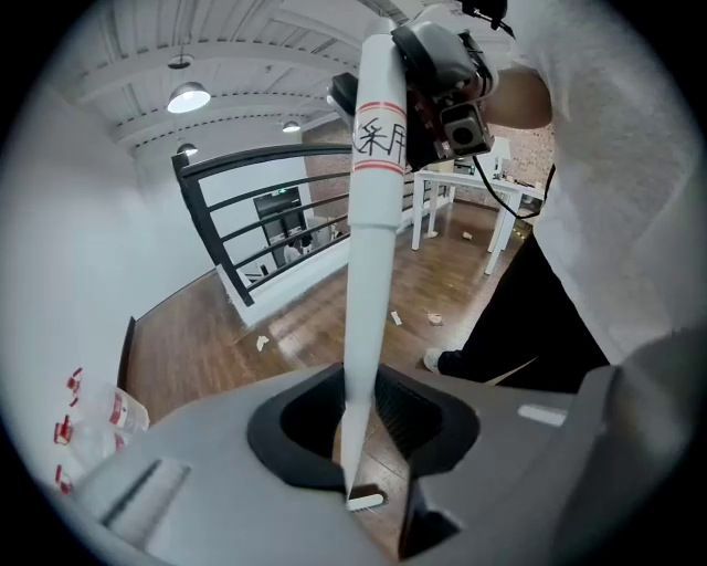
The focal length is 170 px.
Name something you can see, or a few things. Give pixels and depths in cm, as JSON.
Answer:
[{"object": "broom handle", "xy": [370, 220], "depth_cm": 7.8}]

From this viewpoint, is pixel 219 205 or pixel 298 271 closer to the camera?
pixel 219 205

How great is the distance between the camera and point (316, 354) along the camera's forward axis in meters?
0.841

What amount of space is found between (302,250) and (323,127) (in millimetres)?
4787

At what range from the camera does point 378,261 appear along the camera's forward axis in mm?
85

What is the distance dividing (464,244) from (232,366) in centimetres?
236.3

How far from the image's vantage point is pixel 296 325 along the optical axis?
100.3cm

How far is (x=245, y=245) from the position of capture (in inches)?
202.29

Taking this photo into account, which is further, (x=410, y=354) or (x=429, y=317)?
(x=429, y=317)

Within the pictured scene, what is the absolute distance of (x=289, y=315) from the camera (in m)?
1.068

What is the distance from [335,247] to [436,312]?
3.487ft

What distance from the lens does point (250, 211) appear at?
16.066ft

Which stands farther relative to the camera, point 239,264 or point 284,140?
point 284,140

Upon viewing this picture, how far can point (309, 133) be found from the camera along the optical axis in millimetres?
4962

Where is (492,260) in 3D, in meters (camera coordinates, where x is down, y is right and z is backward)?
(-0.175, 1.144, -1.185)

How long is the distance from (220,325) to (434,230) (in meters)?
2.505

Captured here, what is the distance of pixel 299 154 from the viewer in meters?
0.890

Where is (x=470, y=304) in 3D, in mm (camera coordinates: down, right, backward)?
(163, 787, -1029)
